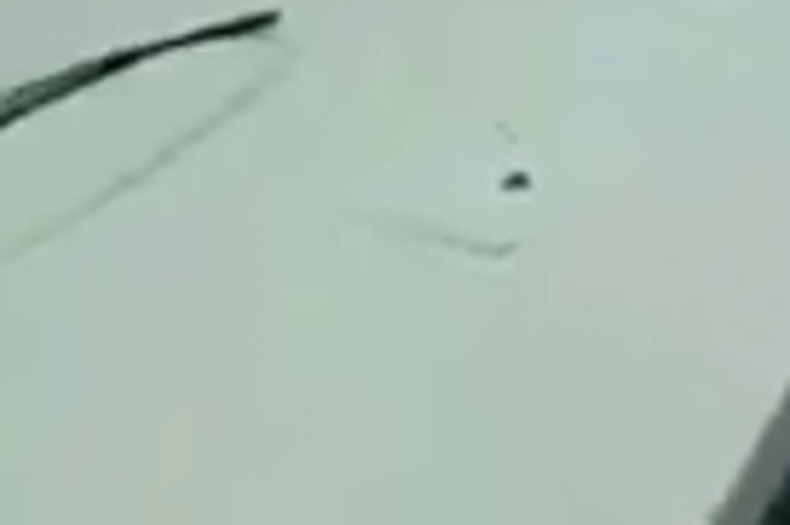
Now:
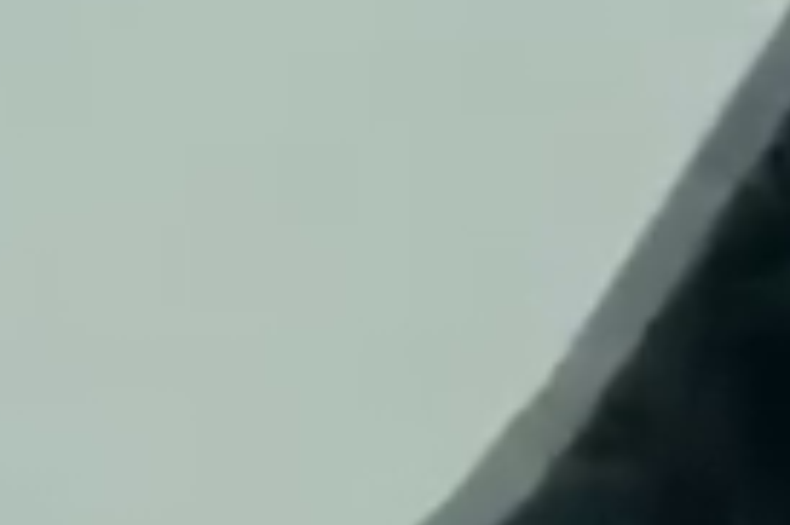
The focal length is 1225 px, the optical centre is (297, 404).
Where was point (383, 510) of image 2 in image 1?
out of view
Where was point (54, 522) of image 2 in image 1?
out of view
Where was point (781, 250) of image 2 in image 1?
out of view
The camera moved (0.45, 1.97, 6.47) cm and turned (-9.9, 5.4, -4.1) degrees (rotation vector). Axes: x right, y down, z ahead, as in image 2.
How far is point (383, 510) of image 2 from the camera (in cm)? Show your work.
Match in image 1: out of view, so can't triangulate
Depth ≈ 16.5 cm
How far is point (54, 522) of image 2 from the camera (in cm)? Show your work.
Match in image 1: out of view, so can't triangulate
Depth ≈ 17.4 cm
